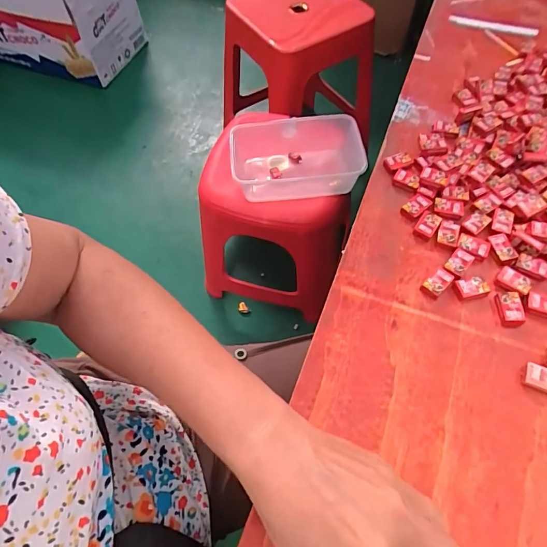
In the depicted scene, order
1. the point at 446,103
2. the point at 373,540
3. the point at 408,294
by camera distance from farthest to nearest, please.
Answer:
the point at 446,103, the point at 408,294, the point at 373,540

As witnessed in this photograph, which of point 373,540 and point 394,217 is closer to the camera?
point 373,540

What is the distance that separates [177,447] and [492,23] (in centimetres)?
60.9

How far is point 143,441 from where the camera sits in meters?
0.329

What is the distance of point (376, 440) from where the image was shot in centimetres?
28.7

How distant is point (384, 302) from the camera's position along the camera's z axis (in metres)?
0.337

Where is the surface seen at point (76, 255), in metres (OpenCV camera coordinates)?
(-0.140, -0.013, 0.289)

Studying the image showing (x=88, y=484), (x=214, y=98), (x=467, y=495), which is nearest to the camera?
(x=88, y=484)

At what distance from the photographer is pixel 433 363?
31.1 cm

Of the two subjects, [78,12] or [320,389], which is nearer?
[320,389]

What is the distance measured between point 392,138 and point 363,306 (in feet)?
0.640

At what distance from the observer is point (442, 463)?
0.277 m

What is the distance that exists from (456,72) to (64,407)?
1.661 ft

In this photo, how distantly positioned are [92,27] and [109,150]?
1.207ft

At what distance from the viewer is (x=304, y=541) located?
20.9cm

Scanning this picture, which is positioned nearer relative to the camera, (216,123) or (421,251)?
(421,251)

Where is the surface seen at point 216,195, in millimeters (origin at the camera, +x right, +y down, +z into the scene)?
(-110, -151, 778)

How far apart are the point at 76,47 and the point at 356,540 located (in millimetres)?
1467

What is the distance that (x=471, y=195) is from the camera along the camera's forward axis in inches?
14.75

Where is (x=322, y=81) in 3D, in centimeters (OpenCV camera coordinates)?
(14.7, -56.9, 119.8)

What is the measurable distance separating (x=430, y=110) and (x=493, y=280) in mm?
210

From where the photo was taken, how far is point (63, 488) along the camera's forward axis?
0.682ft

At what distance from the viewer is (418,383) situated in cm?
30.4
